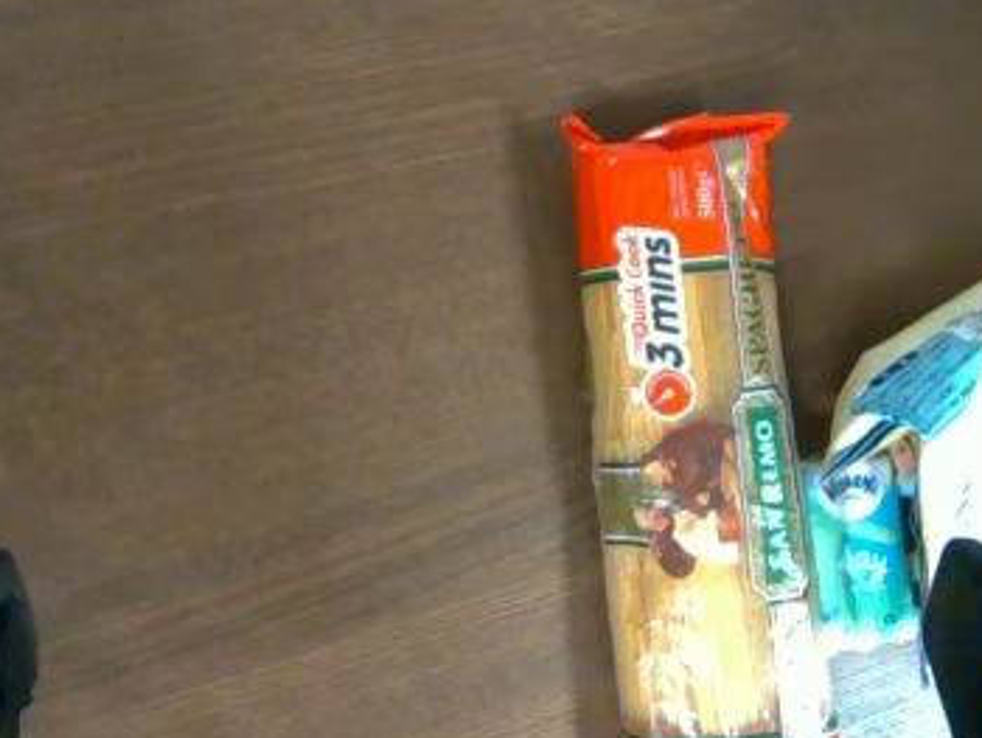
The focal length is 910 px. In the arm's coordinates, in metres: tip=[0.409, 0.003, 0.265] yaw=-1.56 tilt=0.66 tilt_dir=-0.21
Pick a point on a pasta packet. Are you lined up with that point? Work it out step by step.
Pasta packet: at (697, 464)
Where the gripper would land, going straight down: (364, 482)
Offset right in the image ≈ 0.126 m
Offset up in the image ≈ 0.009 m
Image right, in the arm's axes = (cos(yaw), sin(yaw)) = (cos(-1.56), sin(-1.56)) = (0.011, -1.000)
Image up, in the arm's axes = (-sin(yaw), cos(yaw)) = (1.000, 0.011)
Move = offset right * image right + offset up * image up = 0.126 * (0.011, -1.000) + 0.009 * (1.000, 0.011) = (0.010, -0.126) m
Goal = tip + move = (0.409, 0.003) + (0.010, -0.126) = (0.419, -0.123) m
Length of the move = sqrt(0.010^2 + (-0.126)^2) = 0.126 m
Lined up (within 0.02 m)? 0.126 >= 0.02, so no
